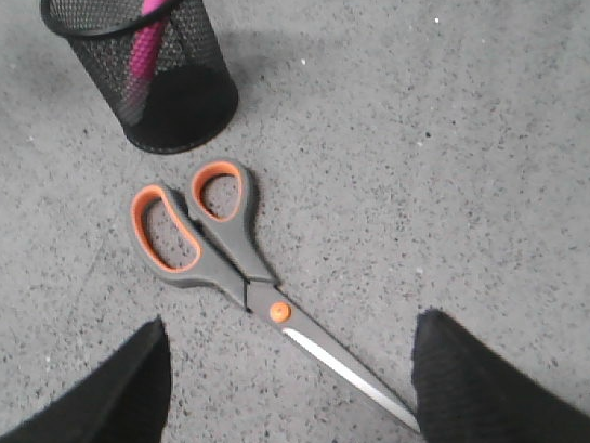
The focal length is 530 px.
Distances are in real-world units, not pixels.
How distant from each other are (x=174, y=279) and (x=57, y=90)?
0.220 m

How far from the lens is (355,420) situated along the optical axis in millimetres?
234

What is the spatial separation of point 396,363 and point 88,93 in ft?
0.993

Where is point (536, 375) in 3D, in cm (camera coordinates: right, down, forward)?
(10.3, 6.5, 22.9)

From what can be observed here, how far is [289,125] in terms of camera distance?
0.342m

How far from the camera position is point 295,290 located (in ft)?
0.900

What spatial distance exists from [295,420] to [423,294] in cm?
8.5

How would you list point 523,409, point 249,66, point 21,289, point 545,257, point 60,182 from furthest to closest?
1. point 249,66
2. point 60,182
3. point 21,289
4. point 545,257
5. point 523,409

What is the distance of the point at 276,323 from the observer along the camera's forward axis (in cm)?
26.0

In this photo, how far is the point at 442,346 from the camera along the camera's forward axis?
97 mm

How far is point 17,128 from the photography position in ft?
1.292

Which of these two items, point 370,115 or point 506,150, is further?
point 370,115

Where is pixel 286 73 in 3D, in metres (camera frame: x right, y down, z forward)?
(-0.006, -0.104, 0.371)

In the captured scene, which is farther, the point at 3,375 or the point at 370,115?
the point at 370,115

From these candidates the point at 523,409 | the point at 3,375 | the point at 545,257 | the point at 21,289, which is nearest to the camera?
the point at 523,409

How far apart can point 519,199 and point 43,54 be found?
386 millimetres

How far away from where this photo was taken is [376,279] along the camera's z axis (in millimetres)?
269

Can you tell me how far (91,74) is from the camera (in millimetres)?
310

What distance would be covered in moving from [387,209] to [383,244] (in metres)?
0.022

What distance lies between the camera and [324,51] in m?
0.376

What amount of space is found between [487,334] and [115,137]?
0.884ft

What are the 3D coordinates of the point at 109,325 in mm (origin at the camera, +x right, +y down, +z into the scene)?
(-99, 55, 285)

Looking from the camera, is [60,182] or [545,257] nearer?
[545,257]
